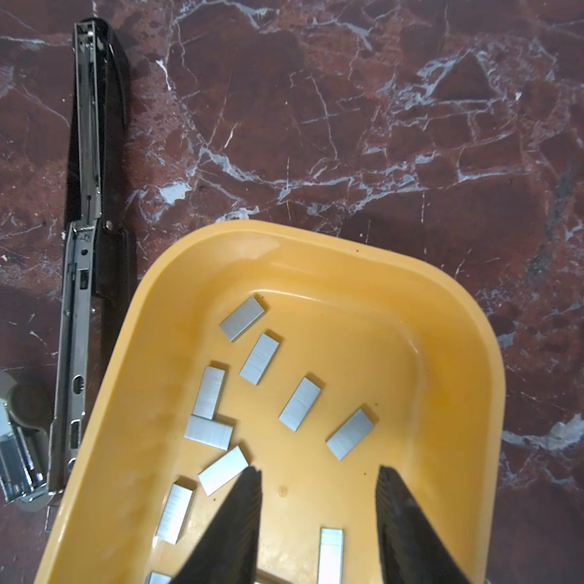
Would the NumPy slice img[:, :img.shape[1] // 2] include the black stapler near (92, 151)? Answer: yes
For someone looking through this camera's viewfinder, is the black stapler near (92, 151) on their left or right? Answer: left
